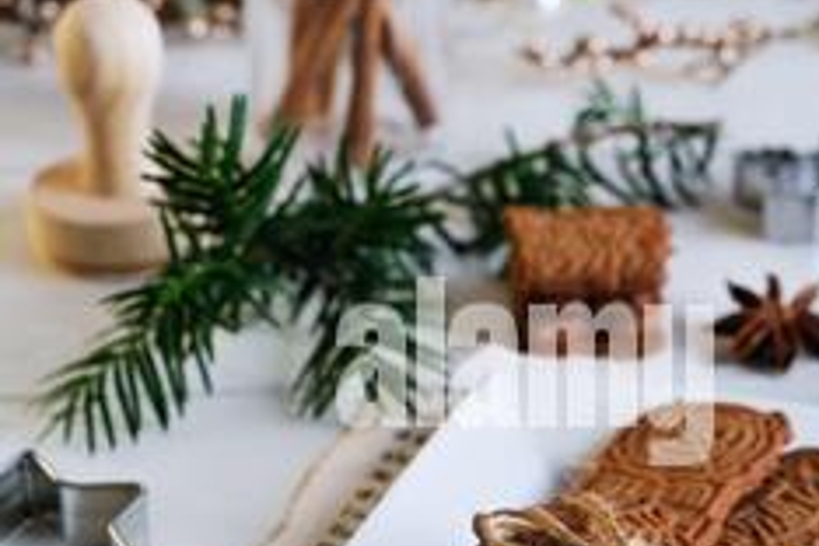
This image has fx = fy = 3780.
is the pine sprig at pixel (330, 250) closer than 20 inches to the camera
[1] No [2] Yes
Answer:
1
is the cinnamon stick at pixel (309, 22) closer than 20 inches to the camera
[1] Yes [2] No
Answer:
2
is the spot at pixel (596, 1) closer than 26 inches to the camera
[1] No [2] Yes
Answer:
1
